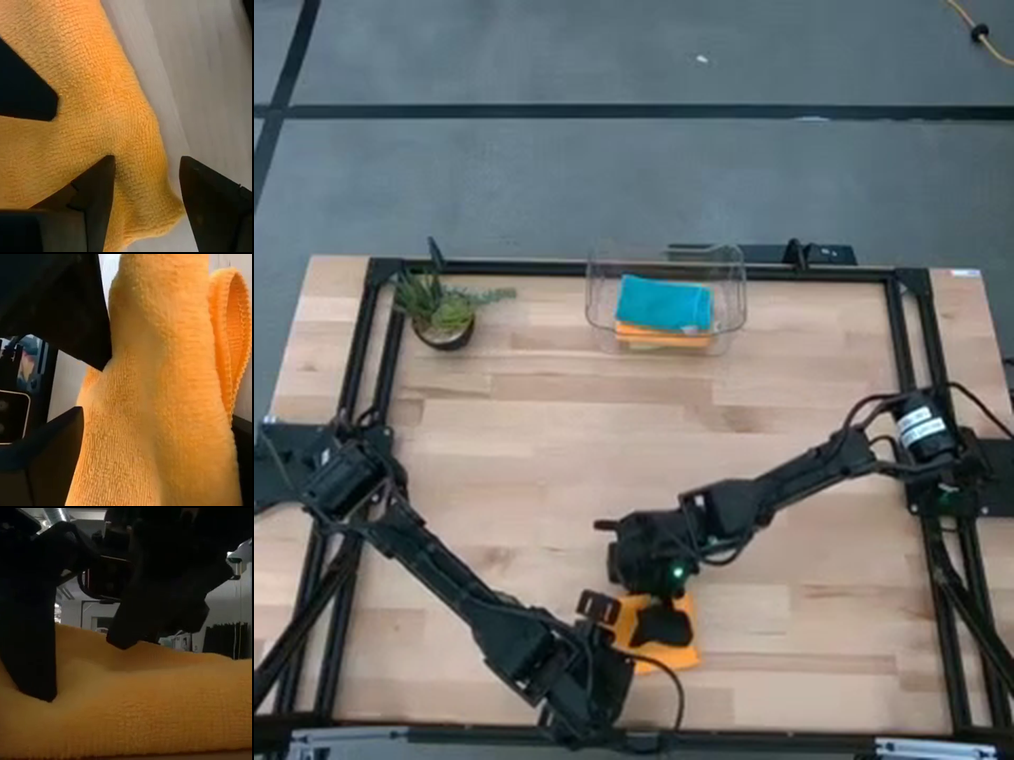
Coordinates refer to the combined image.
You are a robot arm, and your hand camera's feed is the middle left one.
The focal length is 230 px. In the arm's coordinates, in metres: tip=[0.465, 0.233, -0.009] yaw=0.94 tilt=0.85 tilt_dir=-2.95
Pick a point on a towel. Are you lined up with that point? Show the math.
Towel: pixel (165, 408)
Going straight down, the gripper lands at: (152, 419)
Gap right in the picture ≈ 0.021 m
Gap up in the picture ≈ 0.004 m
Picture right, in the arm's axes = (cos(yaw), sin(yaw)) = (cos(0.94), sin(0.94)) = (0.590, 0.808)
Picture up, in the arm's axes = (-sin(yaw), cos(yaw)) = (-0.808, 0.590)
Move = gap right * picture right + gap up * picture up = 0.021 * (0.590, 0.808) + 0.004 * (-0.808, 0.590) = (0.009, 0.019) m
Goal = tip + move = (0.465, 0.233) + (0.009, 0.019) = (0.474, 0.252) m
Length of the move = sqrt(0.009^2 + 0.019^2) = 0.021 m
Lined up (within 0.02 m)? 0.021 >= 0.02, so no
